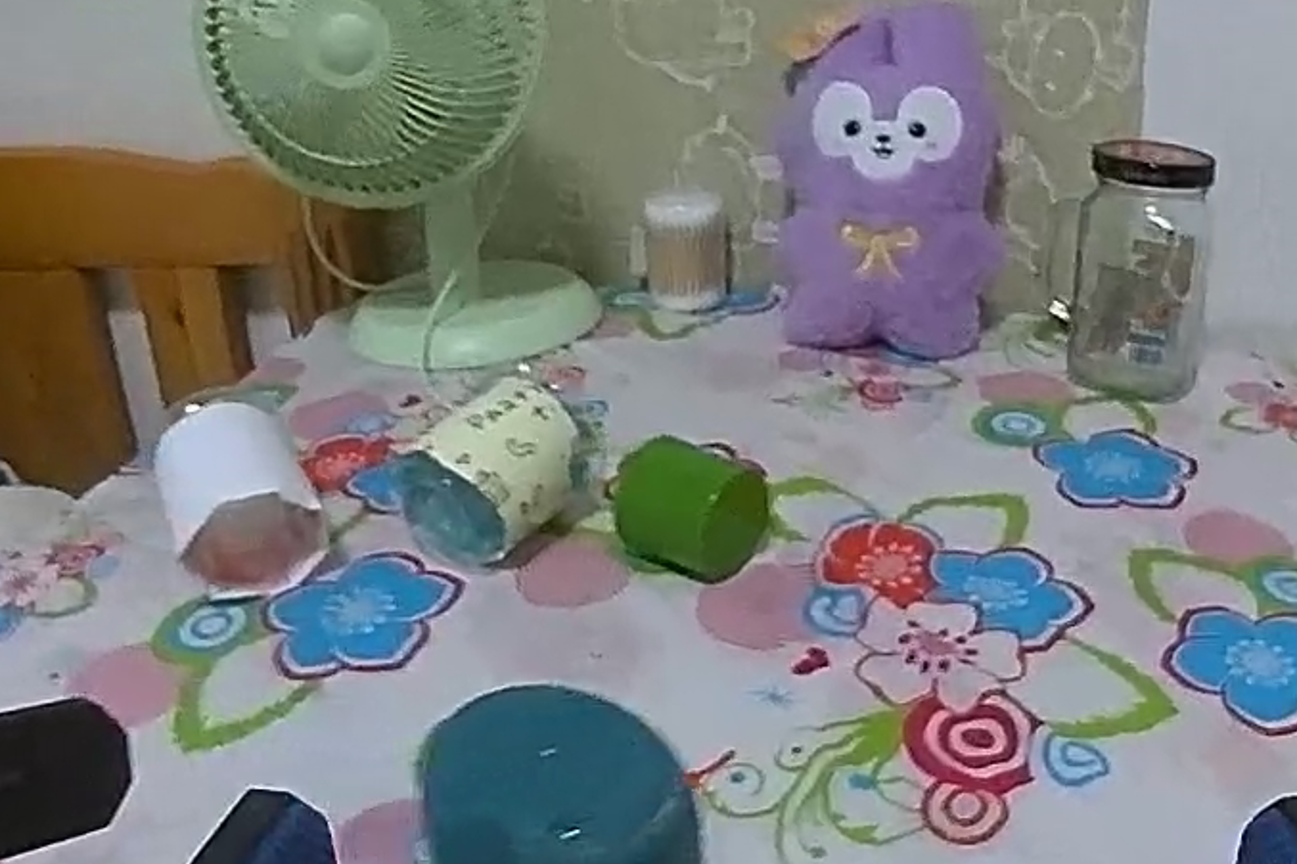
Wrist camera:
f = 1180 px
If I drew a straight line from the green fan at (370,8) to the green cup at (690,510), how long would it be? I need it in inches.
13.4 in.
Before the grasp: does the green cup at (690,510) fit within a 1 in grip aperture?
No.
